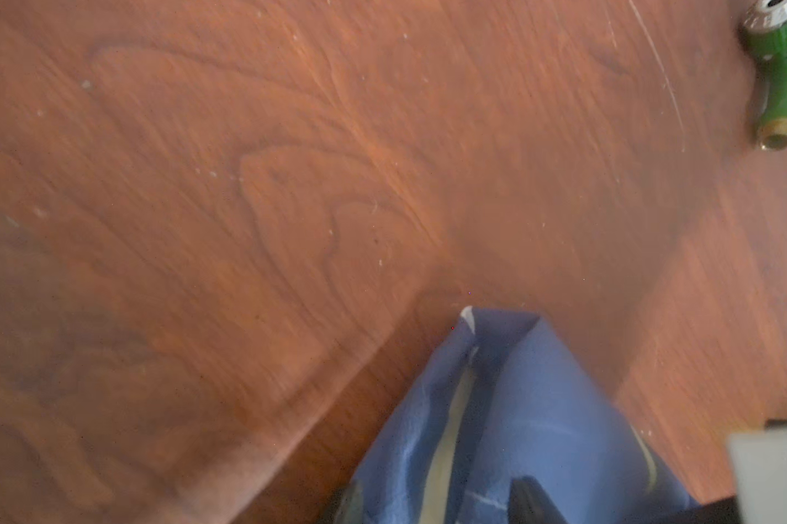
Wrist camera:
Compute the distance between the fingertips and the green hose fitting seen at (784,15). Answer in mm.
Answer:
Approx. 365 millimeters
